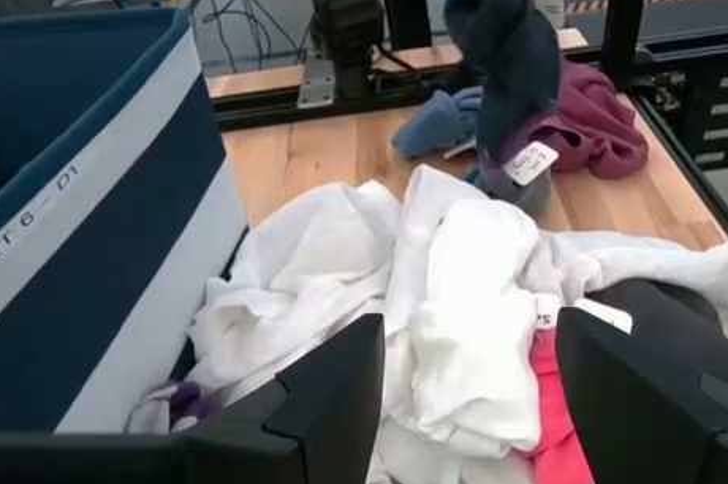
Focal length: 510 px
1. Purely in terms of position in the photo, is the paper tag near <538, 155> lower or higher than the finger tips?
higher
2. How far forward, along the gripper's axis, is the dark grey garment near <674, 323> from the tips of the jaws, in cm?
20
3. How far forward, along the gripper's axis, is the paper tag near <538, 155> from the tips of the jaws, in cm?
42
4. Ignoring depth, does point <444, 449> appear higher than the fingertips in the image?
no
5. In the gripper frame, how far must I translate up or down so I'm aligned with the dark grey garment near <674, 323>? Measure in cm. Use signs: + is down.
+10
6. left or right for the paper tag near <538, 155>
right
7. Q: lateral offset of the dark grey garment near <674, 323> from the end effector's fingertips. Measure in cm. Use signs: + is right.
+15
